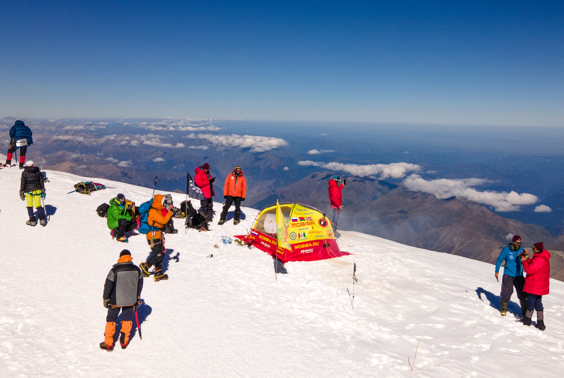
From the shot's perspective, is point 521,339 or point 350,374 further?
point 521,339

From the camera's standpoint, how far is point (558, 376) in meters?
6.42

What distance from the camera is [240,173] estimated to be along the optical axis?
13945mm

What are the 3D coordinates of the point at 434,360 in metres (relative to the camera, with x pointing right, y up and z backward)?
(3.94, -4.43, -6.61)

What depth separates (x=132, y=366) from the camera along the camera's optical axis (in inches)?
210

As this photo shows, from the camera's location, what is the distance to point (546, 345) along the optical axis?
7.64m

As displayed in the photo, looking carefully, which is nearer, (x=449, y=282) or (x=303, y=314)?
(x=303, y=314)

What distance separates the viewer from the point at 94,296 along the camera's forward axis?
7.43m

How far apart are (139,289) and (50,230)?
8.67 meters

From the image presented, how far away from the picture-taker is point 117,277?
18.0 feet

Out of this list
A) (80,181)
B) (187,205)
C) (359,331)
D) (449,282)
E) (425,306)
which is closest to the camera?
(359,331)

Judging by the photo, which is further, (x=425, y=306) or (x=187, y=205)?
(x=187, y=205)

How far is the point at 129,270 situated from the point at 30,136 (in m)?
15.8

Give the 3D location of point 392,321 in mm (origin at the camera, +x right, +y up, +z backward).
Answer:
(3601, -4308, -8312)

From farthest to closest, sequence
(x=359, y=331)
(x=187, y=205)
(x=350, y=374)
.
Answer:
(x=187, y=205) > (x=359, y=331) > (x=350, y=374)

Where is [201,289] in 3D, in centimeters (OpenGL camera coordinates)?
(-276, -344, -877)

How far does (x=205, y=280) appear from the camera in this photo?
938 cm

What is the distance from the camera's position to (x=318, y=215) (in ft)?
42.7

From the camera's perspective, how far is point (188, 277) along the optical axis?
9.38m

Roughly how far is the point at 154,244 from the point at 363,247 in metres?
10.8

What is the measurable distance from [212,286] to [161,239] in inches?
94.4

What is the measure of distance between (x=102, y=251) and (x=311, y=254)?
8.80 m

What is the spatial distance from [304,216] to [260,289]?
14.6 ft
